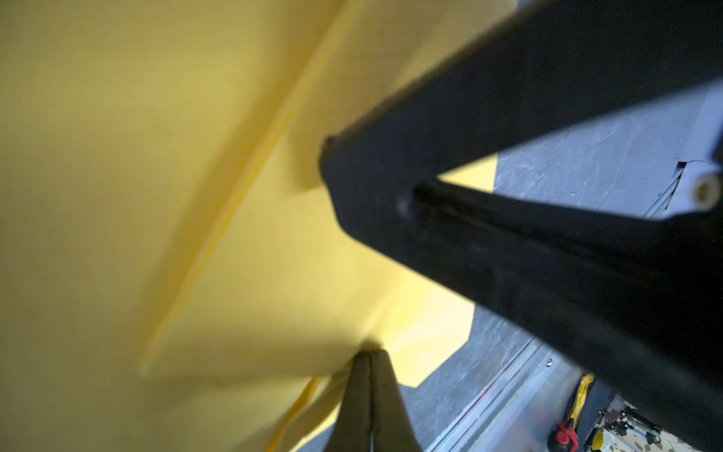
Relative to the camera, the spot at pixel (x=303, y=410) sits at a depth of 3 inches.
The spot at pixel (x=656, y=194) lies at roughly 14 inches from the camera.
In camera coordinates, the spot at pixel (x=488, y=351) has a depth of 7 inches.
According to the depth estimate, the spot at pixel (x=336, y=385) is 3 inches from the camera.
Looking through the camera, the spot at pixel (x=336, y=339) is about 3 inches away.
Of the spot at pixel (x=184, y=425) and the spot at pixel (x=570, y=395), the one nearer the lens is the spot at pixel (x=184, y=425).
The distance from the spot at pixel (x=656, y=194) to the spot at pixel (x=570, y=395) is 15 inches.
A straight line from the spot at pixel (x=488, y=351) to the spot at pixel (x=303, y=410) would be 6 inches long.
